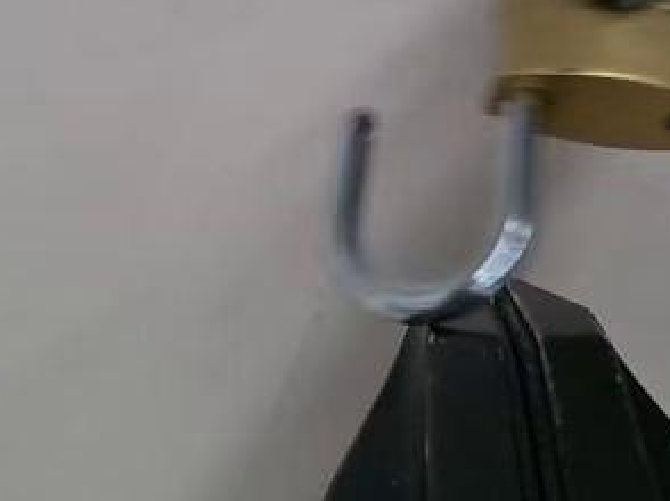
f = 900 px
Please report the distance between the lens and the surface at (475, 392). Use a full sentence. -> In camera coordinates, the surface at (475, 392) has a depth of 0.071 meters.
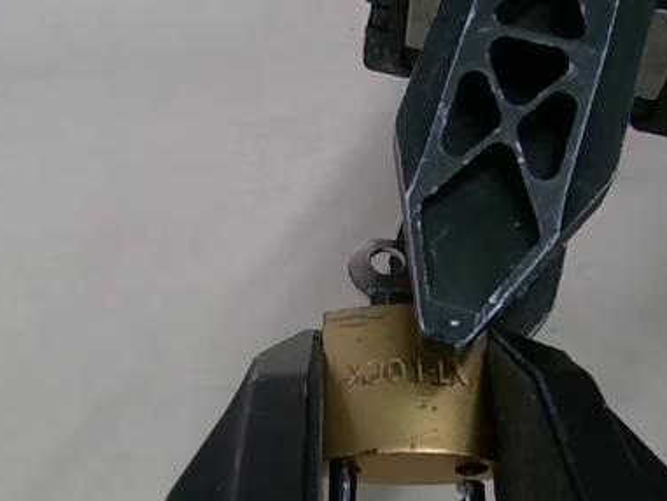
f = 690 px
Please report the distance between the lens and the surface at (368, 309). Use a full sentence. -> In camera coordinates, the surface at (368, 309) has a depth of 0.102 meters.
